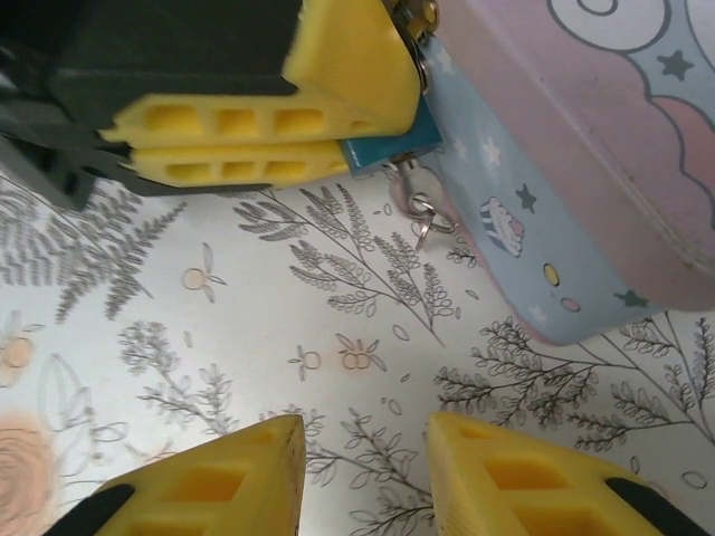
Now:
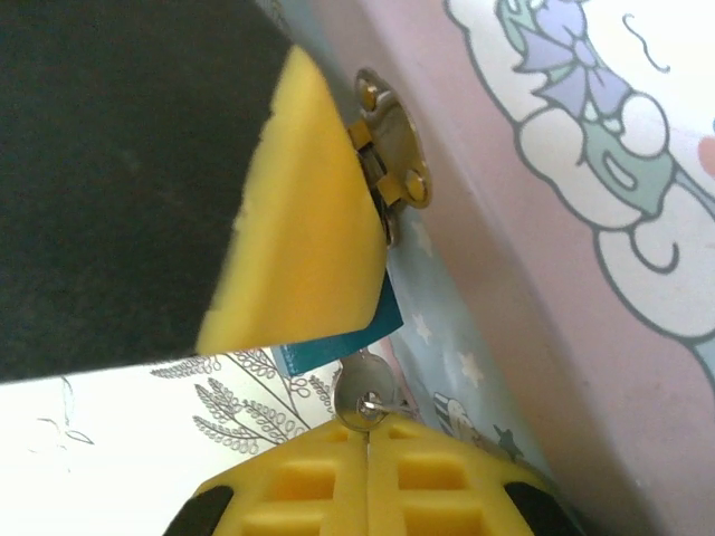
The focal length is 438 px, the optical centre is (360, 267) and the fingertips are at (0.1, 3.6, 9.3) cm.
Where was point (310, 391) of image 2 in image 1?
[374, 247]
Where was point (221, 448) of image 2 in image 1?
[310, 287]
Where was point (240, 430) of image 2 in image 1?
[323, 275]
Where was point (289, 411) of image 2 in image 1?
[359, 261]
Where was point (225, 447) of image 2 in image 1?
[312, 286]
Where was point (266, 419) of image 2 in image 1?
[341, 267]
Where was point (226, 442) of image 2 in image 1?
[313, 283]
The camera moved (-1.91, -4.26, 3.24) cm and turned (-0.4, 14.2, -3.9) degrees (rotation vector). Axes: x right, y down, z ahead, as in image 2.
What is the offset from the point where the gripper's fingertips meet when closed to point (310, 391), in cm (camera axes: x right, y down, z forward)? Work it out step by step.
Same point in image 1: (374, 247)
Lens distortion: small
Without the rotation = (374, 247) rotated by (0.4, -14.2, 3.9) degrees = (266, 241)
Disparity in y = 241 - 391 = -150 px
Pixels from centre = 241 - 267 = -26 px
Depth = (focal length * move down - pixels from centre * move ahead) / disparity = (438 * (-4.26) - (-26) * 3.24) / (-150) = (-1865.88 - (-84.24)) / (-150) = -1781.64 / (-150) = 11.9 cm
Right of the camera = (x - centre x) * depth / focal length = (310 - 360) * 11.9 / 438 = -1.4 cm
Down from the camera = (y - centre y) * depth / focal length = (391 - 267) * 11.9 / 438 = 3.4 cm
From the fingertips = (right, down, depth) - fingertips = (-1.4, 3.4, 11.9) - (0.1, 3.6, 9.3) = (-1.5, -0.2, 2.6) cm
Between the fingers? no
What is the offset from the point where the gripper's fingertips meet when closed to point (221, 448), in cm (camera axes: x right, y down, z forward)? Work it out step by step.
Same point in image 1: (310, 287)
Lens distortion: small
Without the rotation = (310, 287) rotated by (0.4, -14.2, 3.9) degrees = (193, 278)
Disparity in y = 278 - 448 = -170 px
Pixels from centre = 278 - 267 = 11 px
Depth = (focal length * move down - pixels from centre * move ahead) / disparity = (438 * (-4.26) - 11 * 3.24) / (-170) = (-1865.88 - 35.64) / (-170) = -1901.52 / (-170) = 11.2 cm
Right of the camera = (x - centre x) * depth / focal length = (221 - 360) * 11.2 / 438 = -3.6 cm
Down from the camera = (y - centre y) * depth / focal length = (448 - 267) * 11.2 / 438 = 4.6 cm
From the fingertips = (right, down, depth) - fingertips = (-3.6, 4.6, 11.2) - (0.1, 3.6, 9.3) = (-3.7, 1.0, 1.9) cm
Between the fingers? maybe
